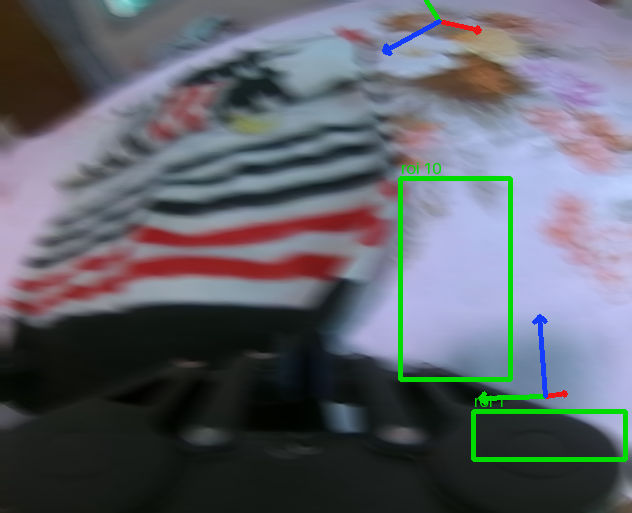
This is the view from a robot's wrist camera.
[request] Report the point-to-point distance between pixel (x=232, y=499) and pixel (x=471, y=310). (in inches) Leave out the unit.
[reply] 5.8
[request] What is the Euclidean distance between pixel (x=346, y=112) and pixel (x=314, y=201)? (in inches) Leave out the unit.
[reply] 4.4
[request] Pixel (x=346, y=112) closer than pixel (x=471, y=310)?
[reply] no
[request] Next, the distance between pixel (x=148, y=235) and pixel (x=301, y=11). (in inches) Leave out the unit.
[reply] 77.5
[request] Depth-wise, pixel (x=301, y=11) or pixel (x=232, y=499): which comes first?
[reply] pixel (x=232, y=499)
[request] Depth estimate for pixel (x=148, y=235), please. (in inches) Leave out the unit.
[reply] 9.4
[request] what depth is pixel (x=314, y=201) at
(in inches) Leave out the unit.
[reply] 8.8
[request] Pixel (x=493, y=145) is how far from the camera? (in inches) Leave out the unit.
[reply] 8.5
